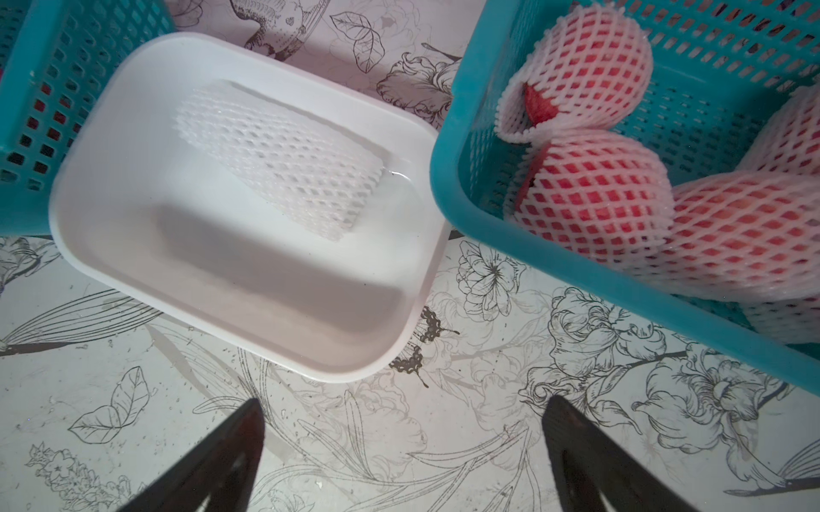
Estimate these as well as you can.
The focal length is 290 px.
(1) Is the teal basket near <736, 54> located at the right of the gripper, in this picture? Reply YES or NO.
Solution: YES
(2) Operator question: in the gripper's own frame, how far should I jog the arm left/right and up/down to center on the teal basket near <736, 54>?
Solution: 26.1 cm right / 11.6 cm up
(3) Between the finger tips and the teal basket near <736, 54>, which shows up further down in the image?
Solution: the finger tips
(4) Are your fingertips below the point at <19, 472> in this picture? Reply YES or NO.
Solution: NO
